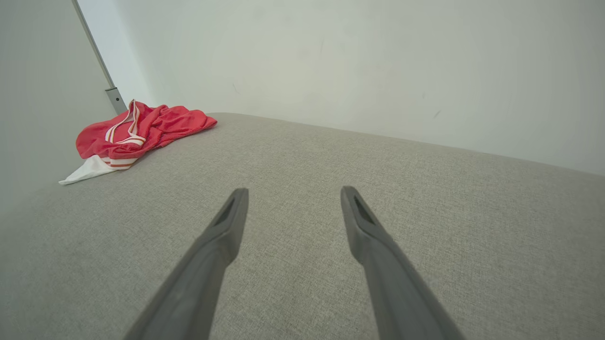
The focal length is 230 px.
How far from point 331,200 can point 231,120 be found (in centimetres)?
37.3

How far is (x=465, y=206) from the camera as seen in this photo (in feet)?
0.733

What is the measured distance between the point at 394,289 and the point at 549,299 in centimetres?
17.4

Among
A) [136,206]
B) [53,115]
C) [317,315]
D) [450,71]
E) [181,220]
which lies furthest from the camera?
[53,115]

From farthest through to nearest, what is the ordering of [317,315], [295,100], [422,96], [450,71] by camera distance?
1. [295,100]
2. [422,96]
3. [450,71]
4. [317,315]

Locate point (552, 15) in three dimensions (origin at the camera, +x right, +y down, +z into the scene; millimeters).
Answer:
(385, -266, 324)

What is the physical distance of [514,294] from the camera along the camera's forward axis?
0.501 ft

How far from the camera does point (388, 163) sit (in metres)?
0.301

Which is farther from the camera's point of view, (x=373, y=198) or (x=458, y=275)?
(x=373, y=198)

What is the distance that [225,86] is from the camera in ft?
2.471

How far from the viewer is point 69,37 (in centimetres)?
74.6

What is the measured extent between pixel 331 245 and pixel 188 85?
0.902 meters

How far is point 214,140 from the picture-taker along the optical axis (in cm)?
40.9

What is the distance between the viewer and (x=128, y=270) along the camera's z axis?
0.211 meters

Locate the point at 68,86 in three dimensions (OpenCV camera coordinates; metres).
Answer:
(-0.841, -0.362, 0.777)

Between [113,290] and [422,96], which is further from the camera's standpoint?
[422,96]

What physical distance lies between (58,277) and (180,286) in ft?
0.898

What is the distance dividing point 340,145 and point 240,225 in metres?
0.287

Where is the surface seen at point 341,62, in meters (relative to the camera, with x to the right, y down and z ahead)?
(0.088, -0.289, 0.529)

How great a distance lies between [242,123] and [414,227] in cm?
40.5

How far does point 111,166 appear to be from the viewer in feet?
1.143

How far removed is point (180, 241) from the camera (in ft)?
0.746

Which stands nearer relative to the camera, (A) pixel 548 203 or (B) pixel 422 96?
(A) pixel 548 203
